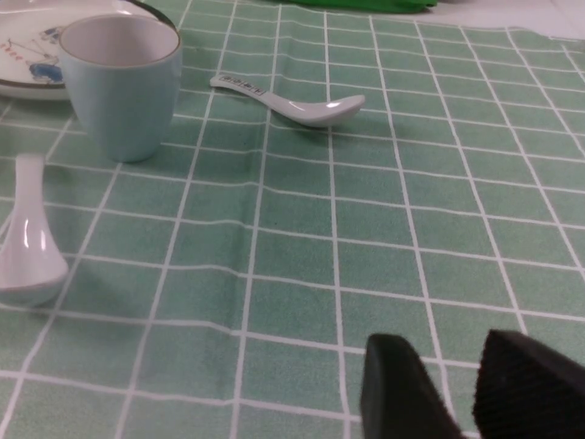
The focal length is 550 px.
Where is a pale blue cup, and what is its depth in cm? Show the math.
Location: (120, 49)
Opposite edges: (65, 86), (178, 90)
Apparent size = √((178 − 65)² + (90 − 86)²) = 113 px
Actual size ≈ 6.8 cm
Depth = focal length × actual size / apparent size = 550 × 6.8 / 113 = 33.1 cm
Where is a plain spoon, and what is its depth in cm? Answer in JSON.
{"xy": [326, 113], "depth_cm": 41.0}
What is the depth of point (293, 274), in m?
0.32
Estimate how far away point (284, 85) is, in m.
0.48
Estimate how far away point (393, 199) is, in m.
0.37
